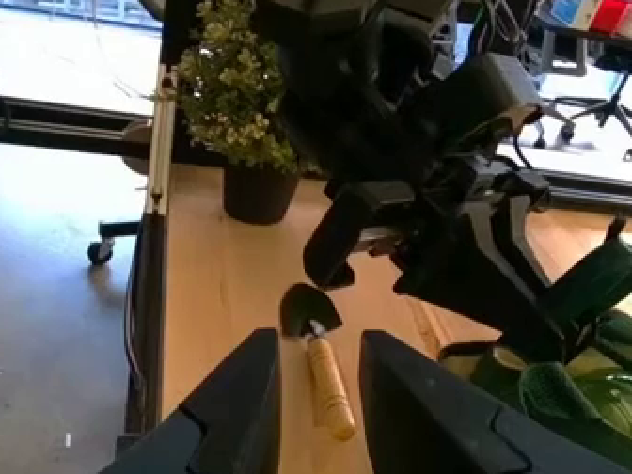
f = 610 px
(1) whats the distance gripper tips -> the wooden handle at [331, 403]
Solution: My estimate: 31.5 cm.
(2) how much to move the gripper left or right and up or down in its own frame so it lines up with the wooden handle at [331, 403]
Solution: You'd move 2.9 cm right and 18.6 cm down.
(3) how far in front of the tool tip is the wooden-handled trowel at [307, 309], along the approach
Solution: That'd be 35.4 cm.
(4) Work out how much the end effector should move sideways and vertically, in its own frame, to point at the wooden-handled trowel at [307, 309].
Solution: Move 1.7 cm right and 16.7 cm down.
